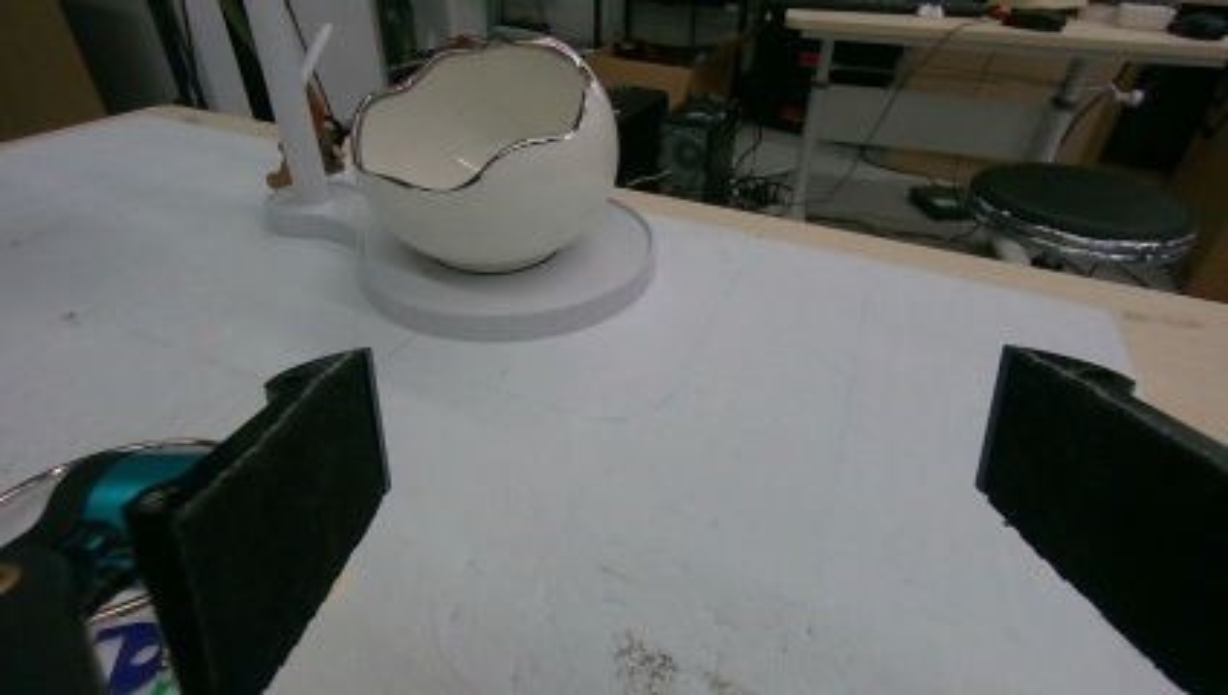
Work out how far the bowl at 461,198 is from the camera's viewpoint.
A) 49.2 cm
B) 27.5 cm
C) 8.6 cm
D) 15.4 cm
=> B
How wide is the bowl at 461,198 from the gripper's point of view?
A) 12.4 cm
B) 25.3 cm
=> A
